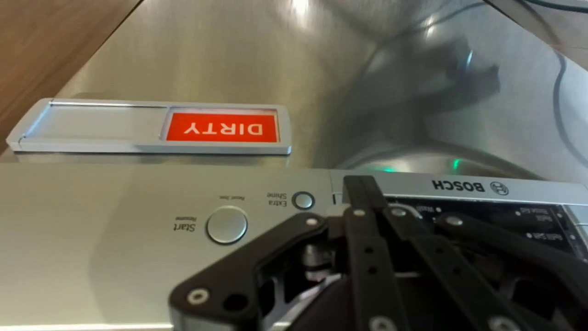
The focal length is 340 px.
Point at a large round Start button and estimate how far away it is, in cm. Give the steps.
Pixel: (227, 225)
Endpoints: (205, 225), (247, 225)
Span in the image = 247 − 205 = 42 px
True span ≈ 2.2 cm
Distance from the camera = focal length × true span ÷ span in the image = 340 × 2.2 ÷ 42 = 17.8 cm
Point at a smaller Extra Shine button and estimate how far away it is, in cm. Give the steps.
Pixel: (303, 200)
Endpoints: (291, 200), (315, 200)
Span in the image = 315 − 291 = 24 px
True span ≈ 1.4 cm
Distance from the camera = focal length × true span ÷ span in the image = 340 × 1.4 ÷ 24 = 19.8 cm
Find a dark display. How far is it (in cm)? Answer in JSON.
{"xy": [505, 218], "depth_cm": 20.5}
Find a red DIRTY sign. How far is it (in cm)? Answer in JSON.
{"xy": [223, 127], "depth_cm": 24.3}
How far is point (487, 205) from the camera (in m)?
0.209
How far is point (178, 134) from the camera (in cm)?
23.2
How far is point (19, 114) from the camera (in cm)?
25.7
